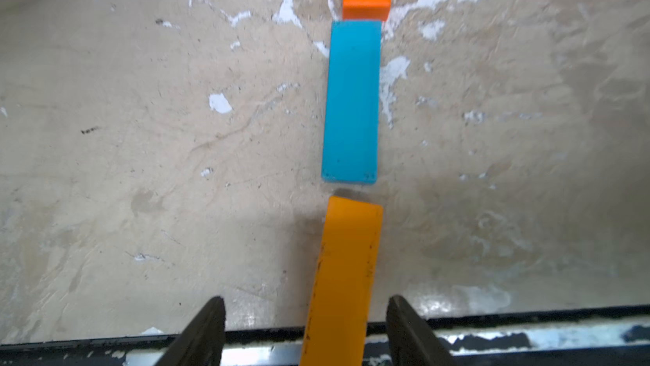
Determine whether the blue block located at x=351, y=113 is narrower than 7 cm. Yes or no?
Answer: Yes.
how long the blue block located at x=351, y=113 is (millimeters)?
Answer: 90 mm.
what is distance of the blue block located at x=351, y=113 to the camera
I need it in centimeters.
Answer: 14.6 cm.
